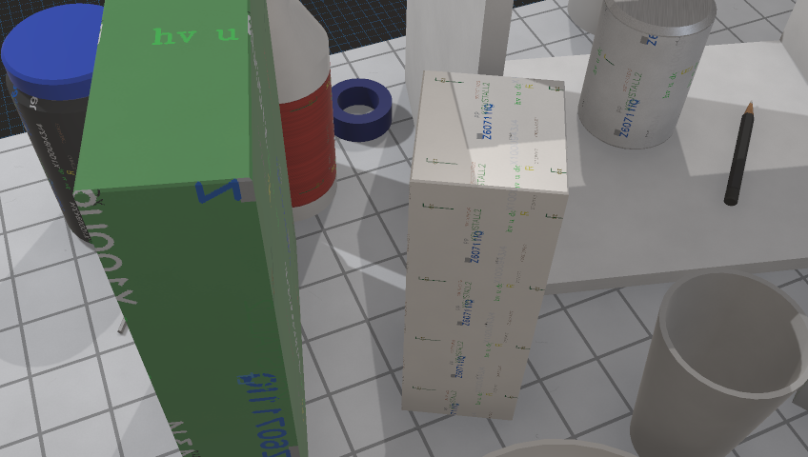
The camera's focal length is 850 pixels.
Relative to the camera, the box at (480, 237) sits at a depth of 0.373 m.
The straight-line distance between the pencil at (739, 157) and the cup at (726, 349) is 0.201 m.
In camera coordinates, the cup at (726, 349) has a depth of 0.465 m.
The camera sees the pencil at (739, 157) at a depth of 0.614 m.
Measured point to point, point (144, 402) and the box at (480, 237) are 0.248 m apart.
